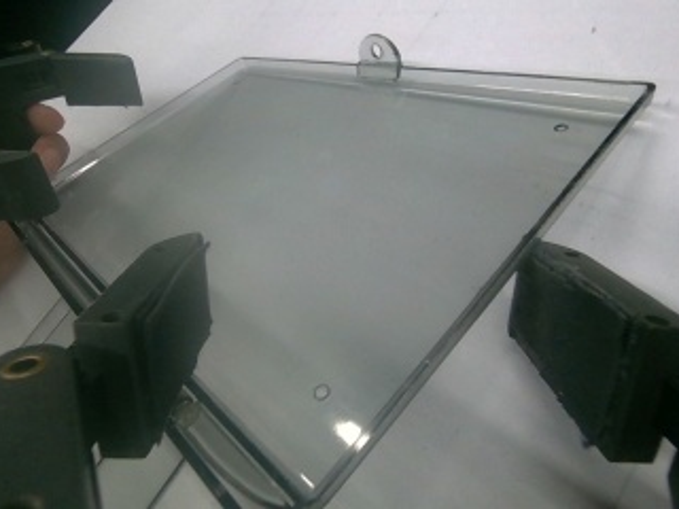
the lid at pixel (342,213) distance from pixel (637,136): 3.2 inches
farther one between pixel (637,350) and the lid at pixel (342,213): The lid at pixel (342,213)
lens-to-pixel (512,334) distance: 4.1 inches
